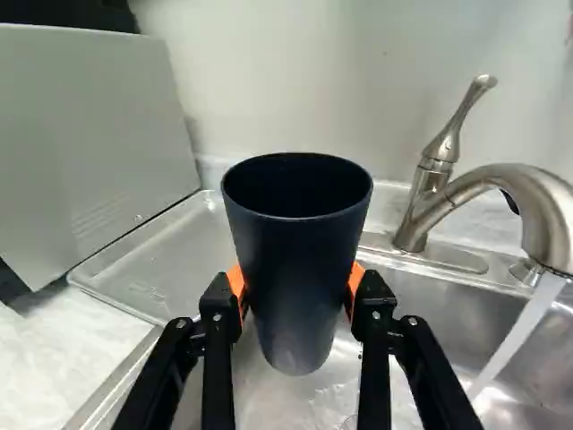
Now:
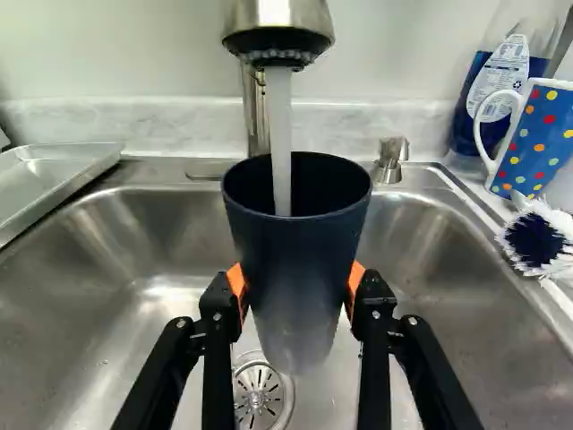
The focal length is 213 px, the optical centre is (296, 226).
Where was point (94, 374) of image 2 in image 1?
[240, 391]
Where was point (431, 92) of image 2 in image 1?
out of view
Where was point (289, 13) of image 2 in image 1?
out of view
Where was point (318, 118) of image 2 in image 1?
[459, 207]
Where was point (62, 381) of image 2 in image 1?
hidden
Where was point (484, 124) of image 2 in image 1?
out of view
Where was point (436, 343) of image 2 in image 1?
on the gripper
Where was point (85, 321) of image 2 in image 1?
[245, 345]
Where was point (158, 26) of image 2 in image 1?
[339, 124]
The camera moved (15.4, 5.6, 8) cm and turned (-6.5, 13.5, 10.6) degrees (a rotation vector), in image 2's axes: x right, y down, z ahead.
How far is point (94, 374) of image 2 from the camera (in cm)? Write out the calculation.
In image 1: (240, 391)
Lens distortion: too large to triangulate
Estimated depth ≈ 29.1 cm
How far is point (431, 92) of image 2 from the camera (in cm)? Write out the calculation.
In image 1: out of view, so can't triangulate
Estimated depth ≈ 35.7 cm
